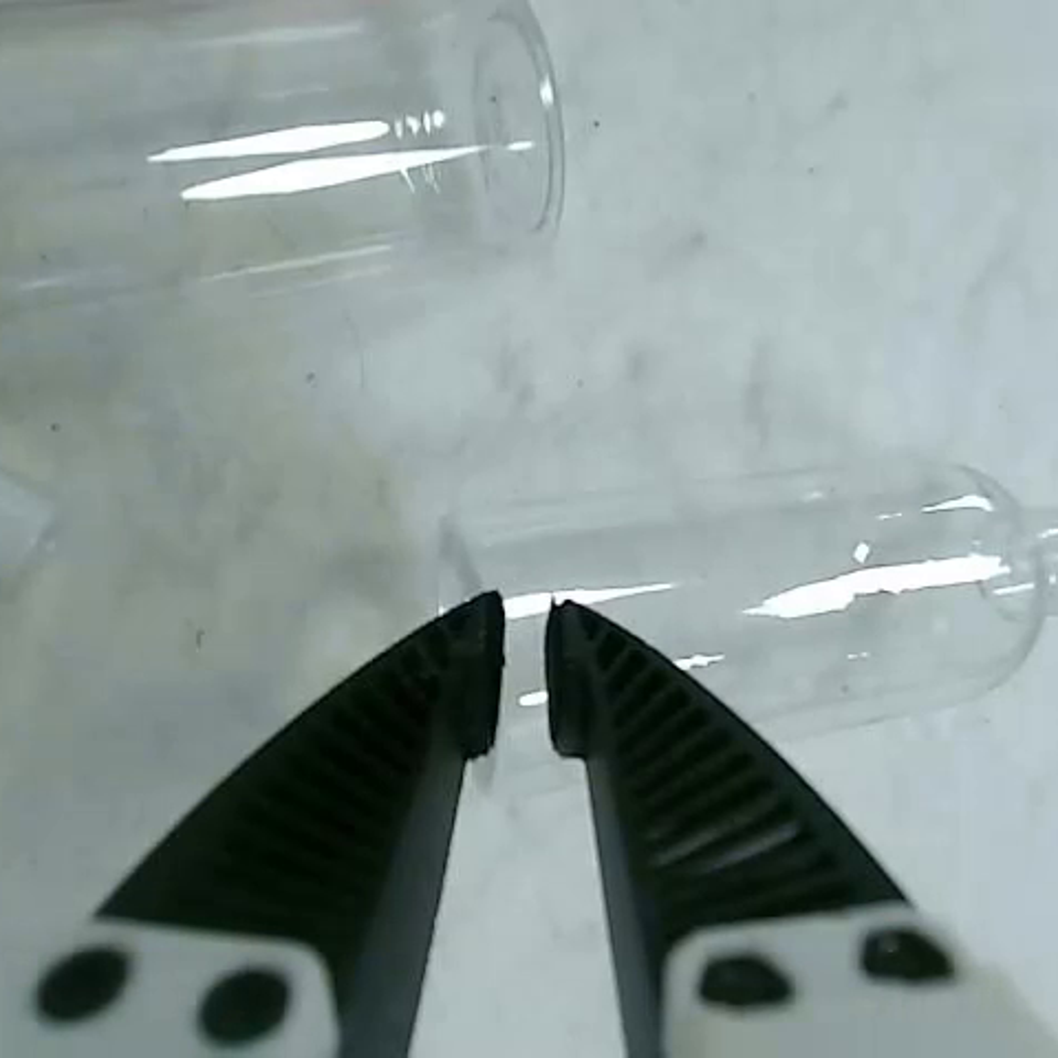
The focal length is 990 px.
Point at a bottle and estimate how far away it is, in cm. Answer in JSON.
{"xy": [838, 596], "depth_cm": 20.9}
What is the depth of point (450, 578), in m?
0.191
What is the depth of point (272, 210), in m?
0.181
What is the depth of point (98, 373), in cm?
17.4
